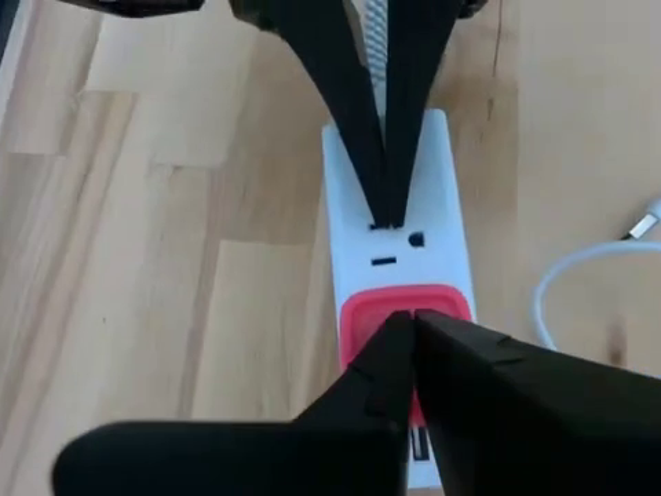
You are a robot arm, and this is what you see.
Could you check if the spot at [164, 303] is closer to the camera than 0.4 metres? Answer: Yes
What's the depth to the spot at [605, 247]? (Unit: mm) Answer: Approximately 162 millimetres
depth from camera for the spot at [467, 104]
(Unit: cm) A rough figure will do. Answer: Approximately 18 centimetres
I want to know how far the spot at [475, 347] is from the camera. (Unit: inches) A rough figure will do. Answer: Approximately 3 inches
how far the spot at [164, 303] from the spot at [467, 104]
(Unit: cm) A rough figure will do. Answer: Approximately 15 centimetres
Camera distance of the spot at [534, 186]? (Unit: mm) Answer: Approximately 171 millimetres
